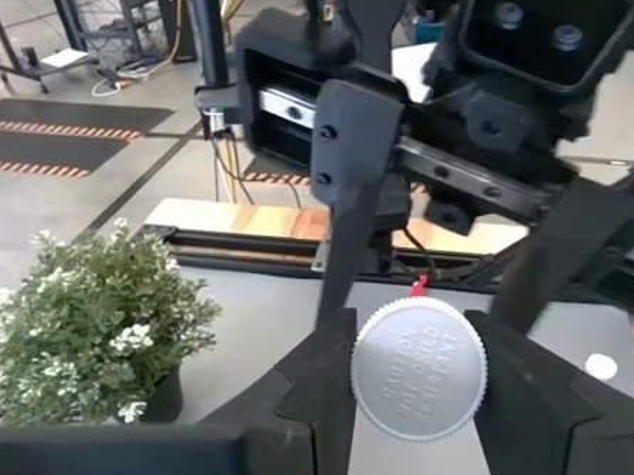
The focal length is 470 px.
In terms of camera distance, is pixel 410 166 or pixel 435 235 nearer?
pixel 410 166

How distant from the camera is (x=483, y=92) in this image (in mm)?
142

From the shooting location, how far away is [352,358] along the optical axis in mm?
89

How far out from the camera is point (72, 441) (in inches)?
1.45

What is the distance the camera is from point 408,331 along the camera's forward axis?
0.291 ft

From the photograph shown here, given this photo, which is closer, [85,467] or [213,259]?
[85,467]

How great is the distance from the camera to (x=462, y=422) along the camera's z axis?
84 millimetres

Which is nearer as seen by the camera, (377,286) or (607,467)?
(607,467)

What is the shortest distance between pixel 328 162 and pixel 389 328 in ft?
0.266

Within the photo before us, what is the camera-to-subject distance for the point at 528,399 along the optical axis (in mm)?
68

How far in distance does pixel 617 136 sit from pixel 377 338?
337.4 cm

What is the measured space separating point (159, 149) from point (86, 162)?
41.4cm

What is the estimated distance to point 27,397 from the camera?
0.377 metres

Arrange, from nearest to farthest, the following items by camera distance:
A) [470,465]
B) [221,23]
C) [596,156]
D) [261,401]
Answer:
[261,401], [470,465], [221,23], [596,156]

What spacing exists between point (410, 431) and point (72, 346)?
35.5 cm

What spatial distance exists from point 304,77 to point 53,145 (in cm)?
344.5

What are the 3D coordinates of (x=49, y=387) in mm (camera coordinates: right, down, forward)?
(-200, 113, 368)

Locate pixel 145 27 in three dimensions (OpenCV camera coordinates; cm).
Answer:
(-148.5, -183.4, 427.4)

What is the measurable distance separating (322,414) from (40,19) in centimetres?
552.9

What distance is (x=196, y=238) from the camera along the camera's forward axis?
2.518 ft

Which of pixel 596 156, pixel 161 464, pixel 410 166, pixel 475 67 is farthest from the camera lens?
pixel 596 156

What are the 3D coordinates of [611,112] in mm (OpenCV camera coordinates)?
(2093, -894, 3086)

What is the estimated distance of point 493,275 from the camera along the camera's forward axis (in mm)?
611
